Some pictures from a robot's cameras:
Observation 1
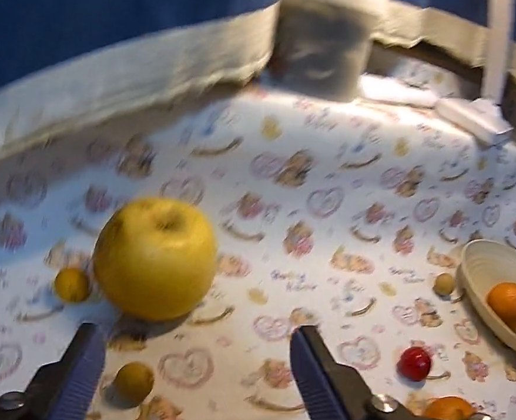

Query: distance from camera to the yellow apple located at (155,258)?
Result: 0.214 m.
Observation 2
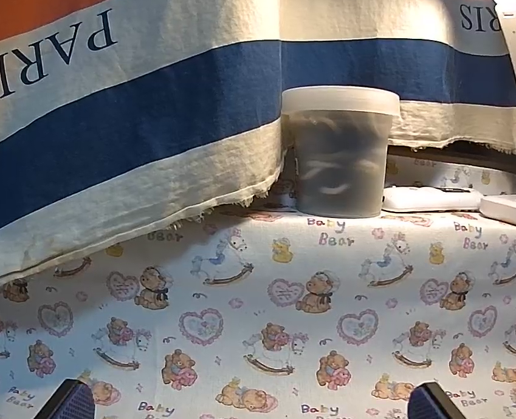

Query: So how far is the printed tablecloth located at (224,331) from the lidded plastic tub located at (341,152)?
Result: 0.175 m.
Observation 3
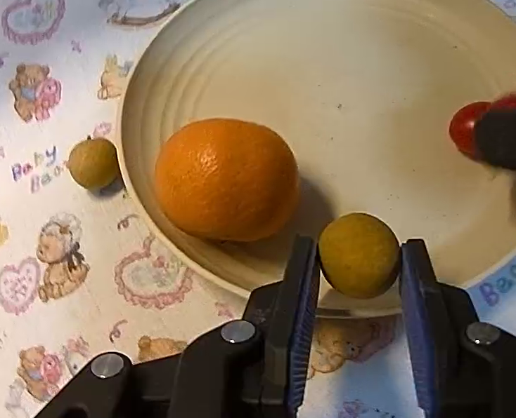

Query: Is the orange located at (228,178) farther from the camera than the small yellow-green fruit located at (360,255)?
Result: Yep.
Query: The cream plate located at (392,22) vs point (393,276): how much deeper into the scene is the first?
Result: 0.093 m.
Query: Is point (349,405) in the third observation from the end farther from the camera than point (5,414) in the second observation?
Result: Nope.
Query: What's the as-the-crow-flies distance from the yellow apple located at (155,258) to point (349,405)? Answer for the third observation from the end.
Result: 0.164 m.
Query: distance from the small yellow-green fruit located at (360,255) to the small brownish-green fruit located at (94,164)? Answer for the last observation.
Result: 0.124 m.
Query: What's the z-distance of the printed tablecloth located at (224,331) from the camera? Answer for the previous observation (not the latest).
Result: 0.294 m.
